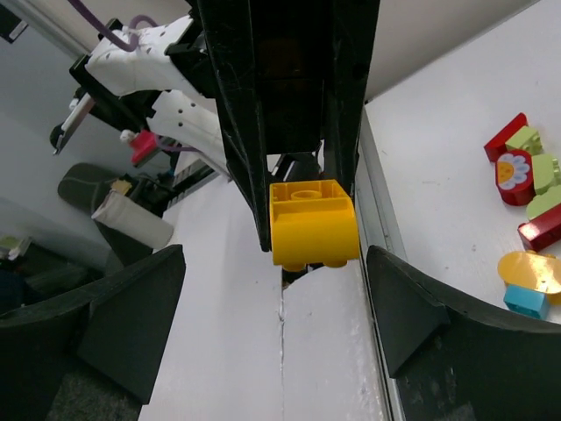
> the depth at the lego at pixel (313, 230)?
0.123 m
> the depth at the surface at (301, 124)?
0.177 m
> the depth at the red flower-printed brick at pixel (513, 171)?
0.406 m
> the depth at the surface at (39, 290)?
2.557 m
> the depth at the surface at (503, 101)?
0.503 m
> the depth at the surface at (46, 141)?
2.540 m
